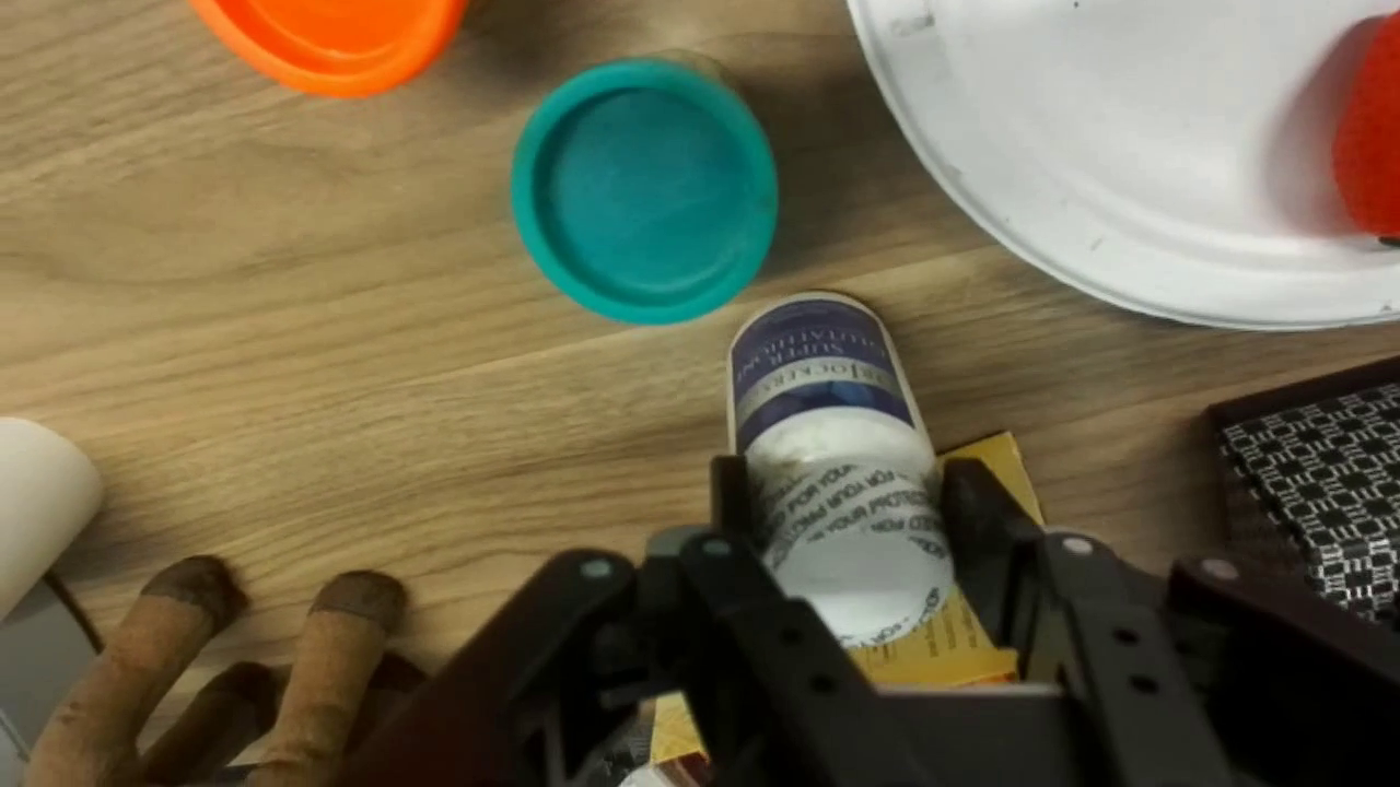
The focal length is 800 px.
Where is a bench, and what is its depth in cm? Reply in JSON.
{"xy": [383, 426], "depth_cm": 25.7}
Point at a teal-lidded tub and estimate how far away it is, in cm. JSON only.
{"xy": [645, 190], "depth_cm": 15.2}
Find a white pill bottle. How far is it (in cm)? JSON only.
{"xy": [826, 376], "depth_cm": 17.7}
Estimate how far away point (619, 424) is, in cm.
24.7
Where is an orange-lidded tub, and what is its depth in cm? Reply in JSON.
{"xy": [334, 34], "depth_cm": 14.3}
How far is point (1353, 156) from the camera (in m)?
0.170
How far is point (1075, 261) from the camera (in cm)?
18.2
